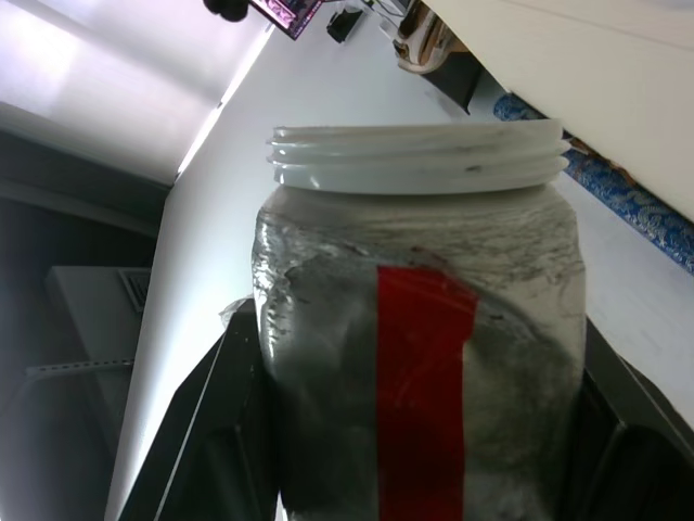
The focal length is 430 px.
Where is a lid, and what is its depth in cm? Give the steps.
Pixel: (495, 156)
Edges: (272, 163), (560, 154)
Size in pixels = √((560 − 272)² + (163 − 154)²) = 288 px
Actual size ≈ 4.2 cm
Depth = focal length × actual size / size in pixels = 430 × 4.2 / 288 = 6.3 cm
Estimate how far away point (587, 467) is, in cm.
6.1
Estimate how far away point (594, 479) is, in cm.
6.0
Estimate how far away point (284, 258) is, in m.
0.06
